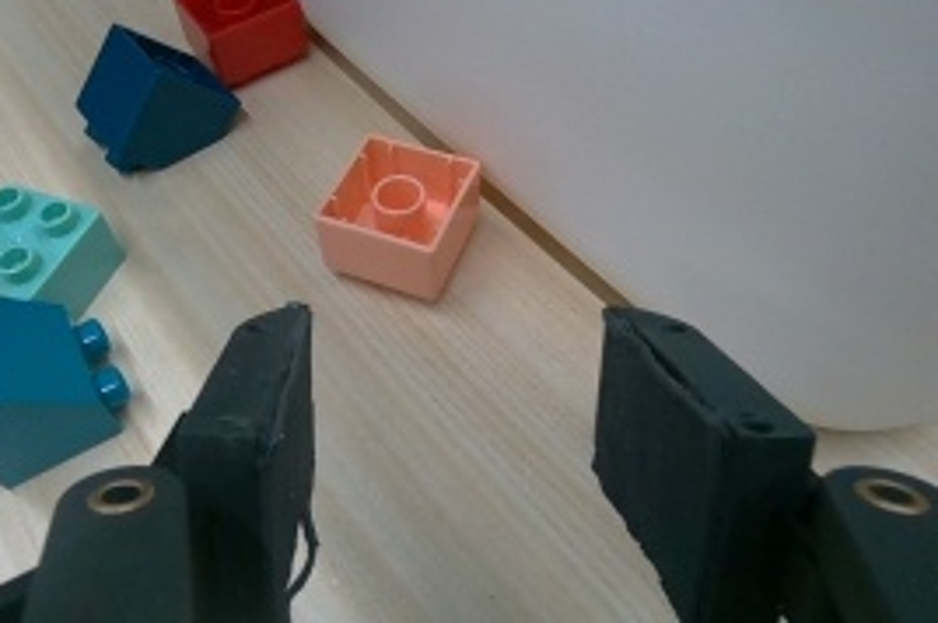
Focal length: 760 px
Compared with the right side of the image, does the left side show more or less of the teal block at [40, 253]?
More.
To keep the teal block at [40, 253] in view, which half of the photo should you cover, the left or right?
Right.
